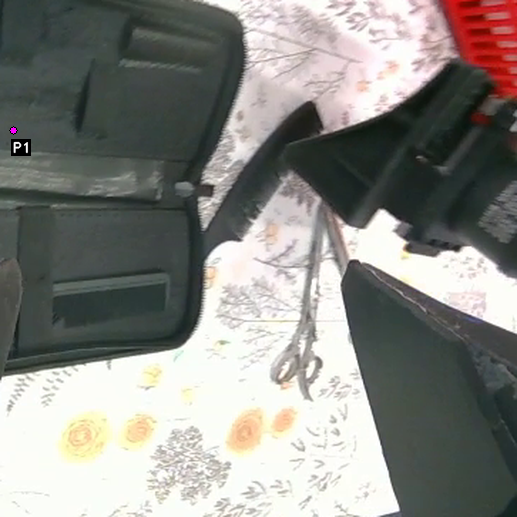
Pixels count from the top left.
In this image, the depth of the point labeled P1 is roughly 27.7 cm.
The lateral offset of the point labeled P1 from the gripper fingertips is 8.5 cm to the left.
